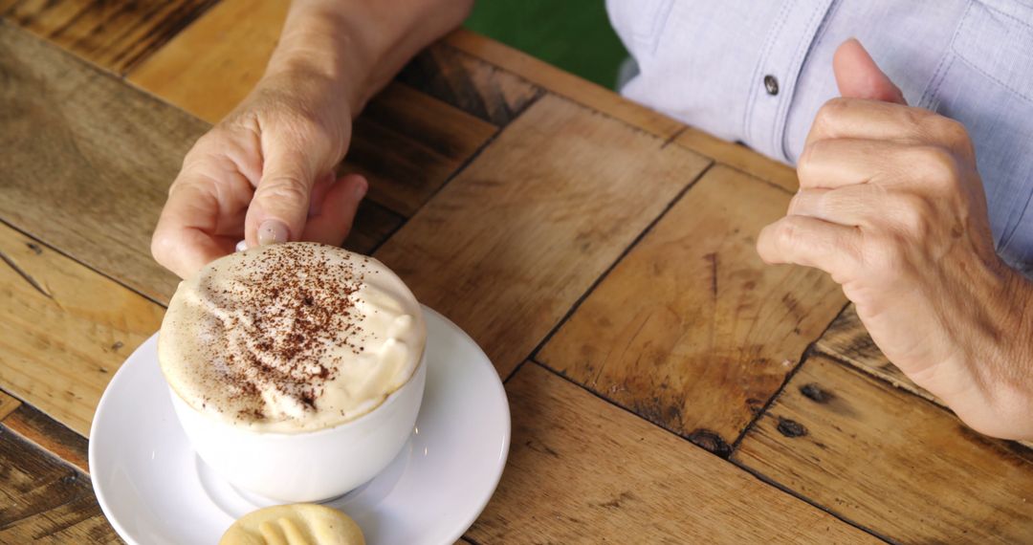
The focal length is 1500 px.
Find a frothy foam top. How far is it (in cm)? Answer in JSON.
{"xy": [291, 337], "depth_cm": 57.6}
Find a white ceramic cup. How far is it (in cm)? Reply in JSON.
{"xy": [306, 450], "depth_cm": 55.2}
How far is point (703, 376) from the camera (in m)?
0.67
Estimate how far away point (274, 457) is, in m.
0.55
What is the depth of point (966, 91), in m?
0.71
